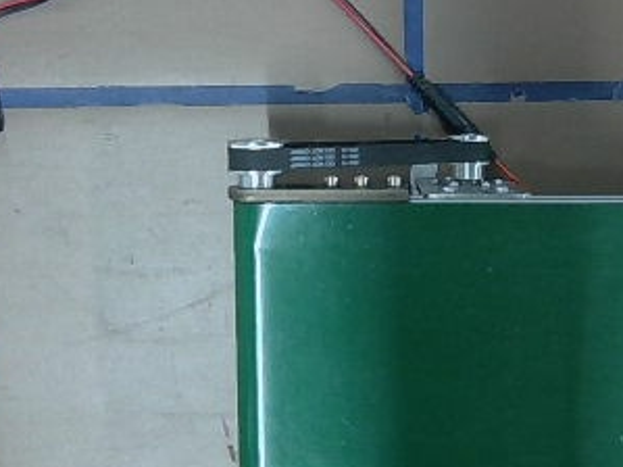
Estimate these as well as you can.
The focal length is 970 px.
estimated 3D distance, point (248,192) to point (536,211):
5in
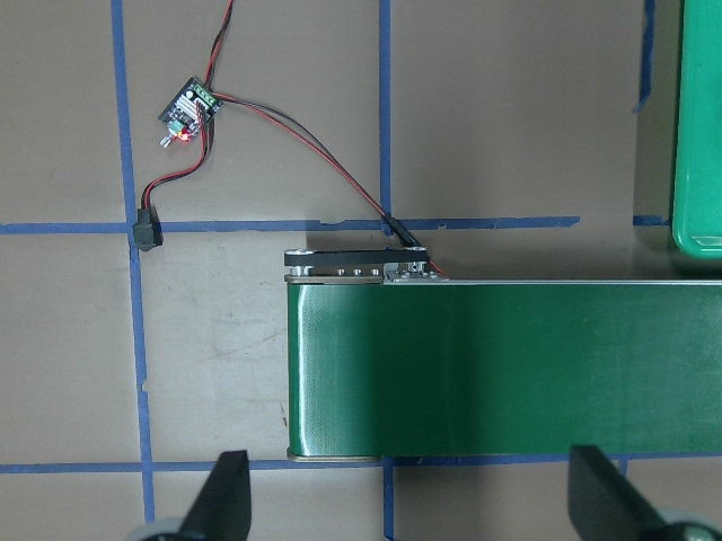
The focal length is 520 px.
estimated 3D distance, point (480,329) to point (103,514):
16in
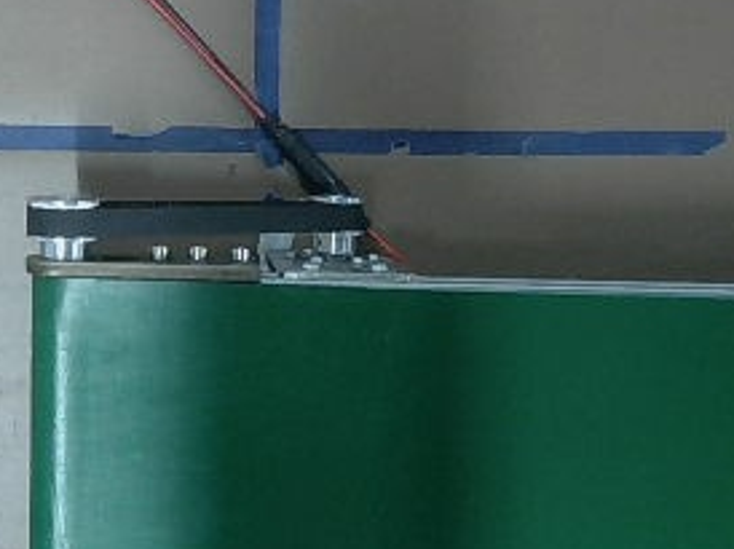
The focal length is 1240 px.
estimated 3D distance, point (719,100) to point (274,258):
8in
